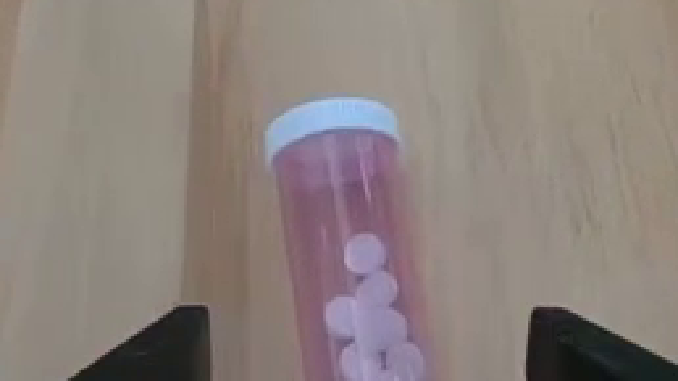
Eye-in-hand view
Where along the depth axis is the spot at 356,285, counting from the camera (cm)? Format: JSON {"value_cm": 16.5}
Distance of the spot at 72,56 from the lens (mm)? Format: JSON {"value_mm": 204}
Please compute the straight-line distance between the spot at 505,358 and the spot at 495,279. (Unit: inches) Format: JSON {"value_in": 0.6}
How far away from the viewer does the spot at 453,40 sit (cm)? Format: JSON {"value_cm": 19.3}
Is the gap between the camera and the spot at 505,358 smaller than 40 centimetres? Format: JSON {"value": true}
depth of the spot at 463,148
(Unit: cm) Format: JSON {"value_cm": 18.1}
